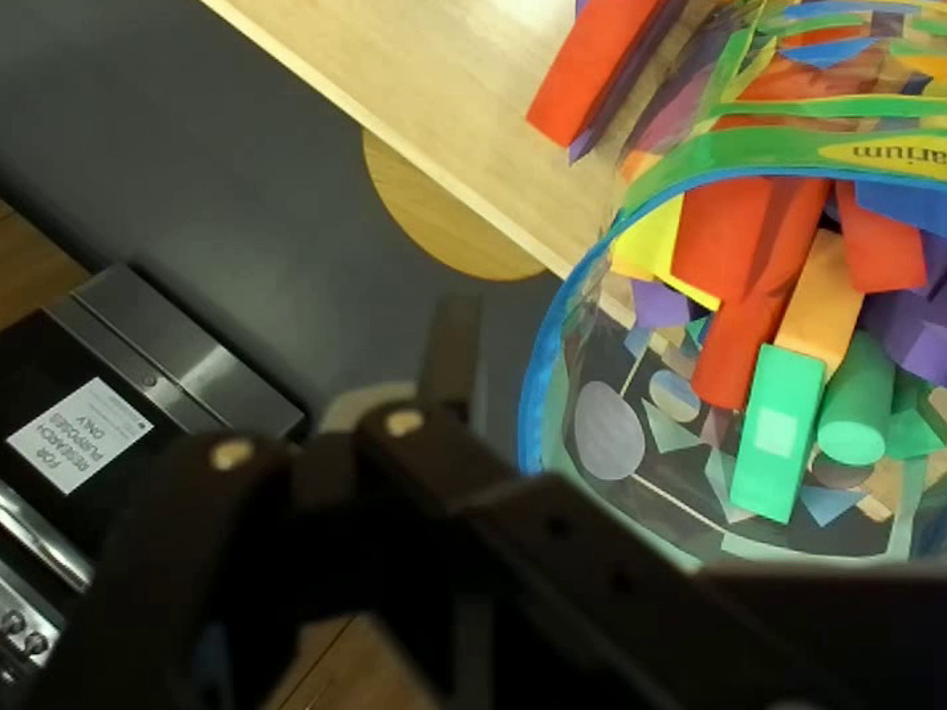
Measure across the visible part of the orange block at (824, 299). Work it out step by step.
Actual size ≈ 3.8 cm
Opposite edges: (794, 287), (858, 314)
Size in the image = sqrt((858 - 794)^2 + (314 - 287)^2) = 69 px
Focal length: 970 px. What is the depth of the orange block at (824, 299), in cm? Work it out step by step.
Distance = focal length * actual size / size in the image = 970 * 3.8 / 69 = 53.4 cm
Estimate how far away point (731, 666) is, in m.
0.072
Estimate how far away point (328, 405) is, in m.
2.796
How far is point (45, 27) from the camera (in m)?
2.485
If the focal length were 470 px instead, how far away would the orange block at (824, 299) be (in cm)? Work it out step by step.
Distance = focal length * actual size / size in the image = 470 * 3.8 / 69 = 25.9 cm
